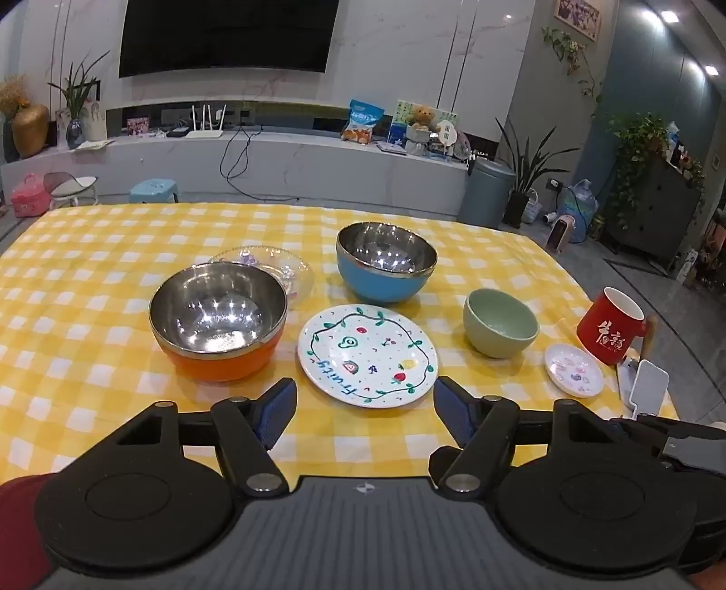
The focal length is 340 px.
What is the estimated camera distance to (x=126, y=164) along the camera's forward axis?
1.386 metres

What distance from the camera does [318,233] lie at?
0.554 metres

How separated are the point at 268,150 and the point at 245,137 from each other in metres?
0.150

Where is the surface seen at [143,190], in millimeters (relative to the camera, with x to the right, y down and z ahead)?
(-984, -504, 1214)

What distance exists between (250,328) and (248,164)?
153.7cm

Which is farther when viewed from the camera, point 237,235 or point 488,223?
point 488,223

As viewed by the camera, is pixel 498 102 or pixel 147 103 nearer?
pixel 147 103

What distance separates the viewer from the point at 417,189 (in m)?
1.798

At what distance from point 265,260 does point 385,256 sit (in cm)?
16.2

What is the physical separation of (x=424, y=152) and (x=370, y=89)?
48.4 cm

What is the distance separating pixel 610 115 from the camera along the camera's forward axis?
1.732 m

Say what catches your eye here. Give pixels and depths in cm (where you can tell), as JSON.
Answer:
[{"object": "pale green ceramic bowl", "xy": [500, 323]}, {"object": "dark red sleeve", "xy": [18, 512]}, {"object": "clear glass dish", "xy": [272, 268]}, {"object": "green vine", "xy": [637, 159], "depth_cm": 176.9}]

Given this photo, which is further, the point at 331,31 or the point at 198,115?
the point at 198,115

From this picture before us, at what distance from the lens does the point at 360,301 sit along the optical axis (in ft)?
1.404

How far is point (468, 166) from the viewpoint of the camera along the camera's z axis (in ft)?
5.627

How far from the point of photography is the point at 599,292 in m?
1.551

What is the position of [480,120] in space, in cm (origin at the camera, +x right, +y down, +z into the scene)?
(72.4, -114.4, 180.1)

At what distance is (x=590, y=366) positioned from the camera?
0.384 metres
